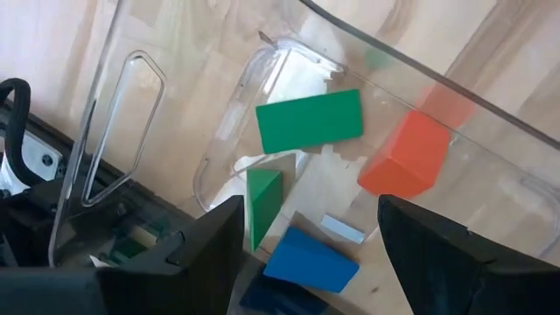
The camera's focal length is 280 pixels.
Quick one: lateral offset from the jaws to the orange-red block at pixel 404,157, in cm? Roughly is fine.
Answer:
Close to 6 cm right.
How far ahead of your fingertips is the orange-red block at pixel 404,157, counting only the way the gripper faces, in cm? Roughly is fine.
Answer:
That'd be 5 cm.
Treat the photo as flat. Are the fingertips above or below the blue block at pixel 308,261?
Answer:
In the photo, the fingertips are above the blue block at pixel 308,261.
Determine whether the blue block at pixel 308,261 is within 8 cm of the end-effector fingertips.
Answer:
nope
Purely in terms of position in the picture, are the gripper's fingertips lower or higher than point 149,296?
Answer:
In the picture, the gripper's fingertips appear higher than point 149,296.
